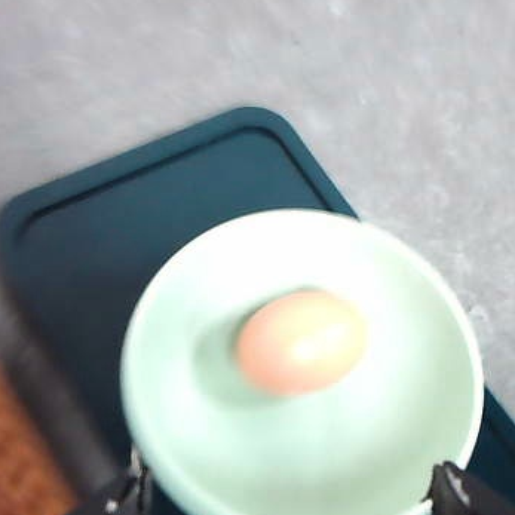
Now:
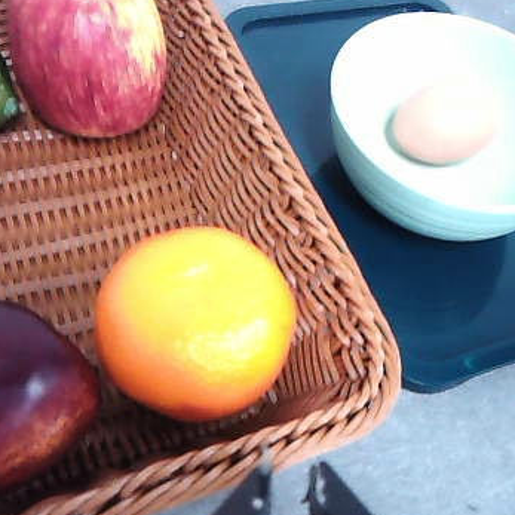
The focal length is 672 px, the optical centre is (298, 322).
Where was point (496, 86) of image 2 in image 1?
[352, 276]
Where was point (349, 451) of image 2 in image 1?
out of view
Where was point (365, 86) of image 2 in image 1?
[182, 333]
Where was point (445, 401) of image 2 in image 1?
out of view
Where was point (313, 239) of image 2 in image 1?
out of view
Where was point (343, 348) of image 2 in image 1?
out of view
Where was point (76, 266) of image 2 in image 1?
out of view
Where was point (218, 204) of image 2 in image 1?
out of view
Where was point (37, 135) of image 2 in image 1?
out of view
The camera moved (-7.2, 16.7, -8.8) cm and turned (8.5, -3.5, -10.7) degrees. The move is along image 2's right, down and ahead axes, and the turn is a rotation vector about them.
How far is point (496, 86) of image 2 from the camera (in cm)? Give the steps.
Match in image 1: (352, 276)
Lens distortion: small
Corrected for the turn = (352, 276) rotated by (-8.5, 3.5, 10.7) degrees = (392, 390)
Disparity in y = 390 - 86 = 304 px
Pixels from centre = 390 - 322 = 68 px
Depth = (focal length · move down - pixels from centre · move ahead) / disparity = (672 · 16.7 - 68 · (-8.8)) / 304 = (11222.4 - (-598.4)) / 304 = 11820.8 / 304 = 38.9 cm
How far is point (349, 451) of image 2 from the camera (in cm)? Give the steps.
Match in image 1: out of view, so can't triangulate
Depth by eye ≈ 30.1 cm
